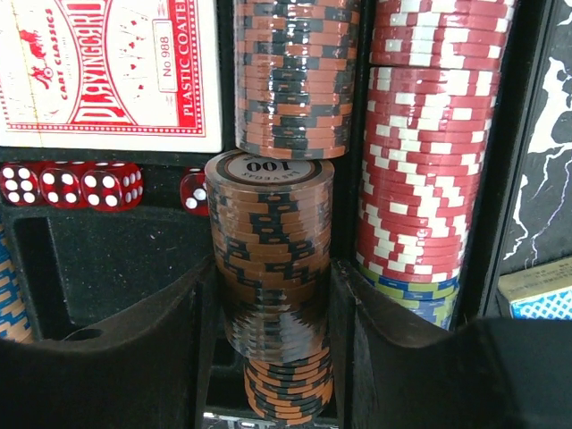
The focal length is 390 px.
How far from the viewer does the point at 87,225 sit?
0.182m

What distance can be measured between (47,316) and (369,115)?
0.176m

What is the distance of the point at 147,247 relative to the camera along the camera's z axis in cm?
18.3

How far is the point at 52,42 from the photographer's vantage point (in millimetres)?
137

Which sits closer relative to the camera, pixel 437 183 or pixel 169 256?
pixel 437 183

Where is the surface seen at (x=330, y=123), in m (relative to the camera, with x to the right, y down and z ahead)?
(0.014, -0.028, 0.119)

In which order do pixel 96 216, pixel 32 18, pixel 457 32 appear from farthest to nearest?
pixel 96 216 → pixel 32 18 → pixel 457 32

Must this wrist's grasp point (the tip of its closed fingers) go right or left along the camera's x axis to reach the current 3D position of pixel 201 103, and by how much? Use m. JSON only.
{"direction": "left", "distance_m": 0.026}

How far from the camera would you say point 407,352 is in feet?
0.164

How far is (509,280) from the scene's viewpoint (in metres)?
0.169

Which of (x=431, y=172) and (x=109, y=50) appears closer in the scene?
(x=431, y=172)

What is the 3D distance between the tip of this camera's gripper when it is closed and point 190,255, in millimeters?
51

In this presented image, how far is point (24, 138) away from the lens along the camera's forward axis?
151 mm

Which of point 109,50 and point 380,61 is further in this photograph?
point 109,50

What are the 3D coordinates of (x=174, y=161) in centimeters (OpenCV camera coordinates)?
(-4.3, -2.1, 15.3)

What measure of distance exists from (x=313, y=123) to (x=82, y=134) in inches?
3.57

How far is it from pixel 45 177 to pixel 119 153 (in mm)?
30

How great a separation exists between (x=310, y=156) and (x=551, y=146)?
0.346 ft

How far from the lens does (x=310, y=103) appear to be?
4.50 inches

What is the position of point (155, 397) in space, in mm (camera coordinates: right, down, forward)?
(-26, 36, 77)

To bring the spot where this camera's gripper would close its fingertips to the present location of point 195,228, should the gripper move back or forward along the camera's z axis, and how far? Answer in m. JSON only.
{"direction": "forward", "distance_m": 0.027}

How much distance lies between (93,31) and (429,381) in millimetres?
147

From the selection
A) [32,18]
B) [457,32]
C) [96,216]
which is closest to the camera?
[457,32]

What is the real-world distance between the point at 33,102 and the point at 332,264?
0.125 m

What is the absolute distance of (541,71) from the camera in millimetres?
113

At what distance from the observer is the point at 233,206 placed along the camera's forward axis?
0.114m

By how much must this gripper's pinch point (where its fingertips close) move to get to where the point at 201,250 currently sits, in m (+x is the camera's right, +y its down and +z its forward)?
(-0.034, -0.002, 0.031)
